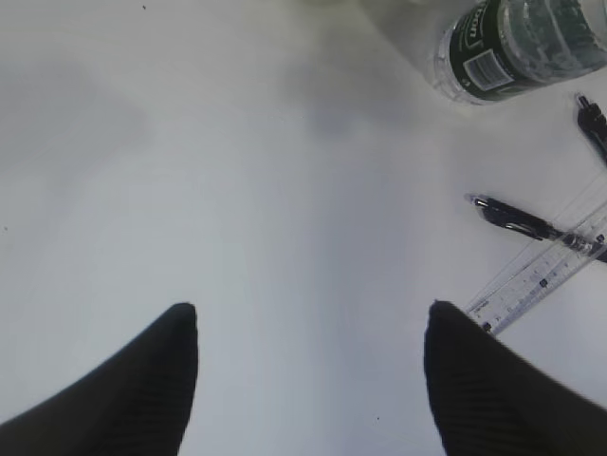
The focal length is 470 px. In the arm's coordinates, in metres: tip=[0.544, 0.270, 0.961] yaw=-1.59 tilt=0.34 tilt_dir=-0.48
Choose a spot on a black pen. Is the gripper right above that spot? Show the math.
Black pen: at (500, 214)
Where the gripper would land: (262, 242)
Error right in the picture ≈ 0.165 m
Error up in the picture ≈ 0.019 m
Picture right, in the arm's axes = (cos(yaw), sin(yaw)) = (cos(-1.59), sin(-1.59)) = (-0.019, -1.000)
Picture up, in the arm's axes = (-sin(yaw), cos(yaw)) = (1.000, -0.019)
Move = error right * picture right + error up * picture up = 0.165 * (-0.019, -1.000) + 0.019 * (1.000, -0.019) = (0.016, -0.165) m
New position = tip + move = (0.544, 0.270) + (0.016, -0.165) = (0.560, 0.105) m
Distance to move = sqrt(0.016^2 + (-0.165)^2) = 0.166 m
Lined up (within 0.02 m)? 0.166 >= 0.02, so no
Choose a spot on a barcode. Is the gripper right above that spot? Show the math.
Barcode: at (486, 71)
Where the gripper would land: (262, 242)
Error right in the picture ≈ 0.120 m
Error up in the picture ≈ 0.102 m
Picture right, in the arm's axes = (cos(yaw), sin(yaw)) = (cos(-1.59), sin(-1.59)) = (-0.019, -1.000)
Picture up, in the arm's axes = (-sin(yaw), cos(yaw)) = (1.000, -0.019)
Move = error right * picture right + error up * picture up = 0.120 * (-0.019, -1.000) + 0.102 * (1.000, -0.019) = (0.100, -0.122) m
New position = tip + move = (0.544, 0.270) + (0.100, -0.122) = (0.644, 0.148) m
Distance to move = sqrt(0.100^2 + (-0.122)^2) = 0.158 m
Lined up (within 0.02 m)? 0.158 >= 0.02, so no
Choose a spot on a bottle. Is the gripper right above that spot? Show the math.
Bottle: at (508, 47)
Where the gripper would land: (262, 242)
Error right in the picture ≈ 0.117 m
Error up in the picture ≈ 0.108 m
Picture right, in the arm's axes = (cos(yaw), sin(yaw)) = (cos(-1.59), sin(-1.59)) = (-0.019, -1.000)
Picture up, in the arm's axes = (-sin(yaw), cos(yaw)) = (1.000, -0.019)
Move = error right * picture right + error up * picture up = 0.117 * (-0.019, -1.000) + 0.108 * (1.000, -0.019) = (0.106, -0.119) m
New position = tip + move = (0.544, 0.270) + (0.106, -0.119) = (0.650, 0.151) m
Distance to move = sqrt(0.106^2 + (-0.119)^2) = 0.159 m
Lined up (within 0.02 m)? 0.159 >= 0.02, so no
